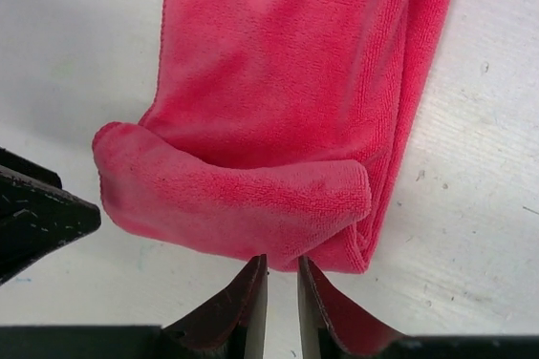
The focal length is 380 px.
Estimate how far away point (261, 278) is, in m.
0.119
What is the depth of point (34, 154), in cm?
26.1
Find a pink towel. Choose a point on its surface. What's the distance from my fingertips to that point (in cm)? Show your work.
Where the fingertips would meet: pixel (281, 265), depth ~ 14.9 cm
Pink towel: pixel (265, 149), depth ~ 21.5 cm
Forward = object depth - fingertip depth = 21.5 - 14.9 = 6.6 cm
Right of the fingertips ~ -1.0 cm
Down from the fingertips ~ -5.8 cm
Straight-line distance = sqrt(forward**2 + right**2 + down**2) = sqrt(6.6**2 + (-1.0)**2 + (-5.8)**2) = 8.8 cm
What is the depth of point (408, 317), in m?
0.233
